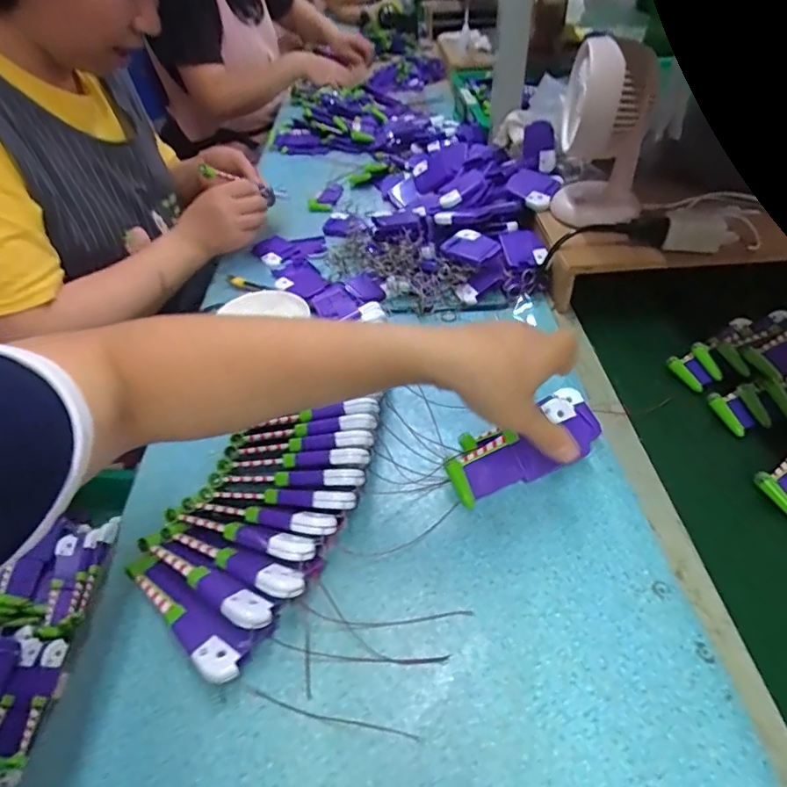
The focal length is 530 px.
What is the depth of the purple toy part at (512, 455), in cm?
44.4
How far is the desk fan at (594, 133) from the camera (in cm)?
58.9
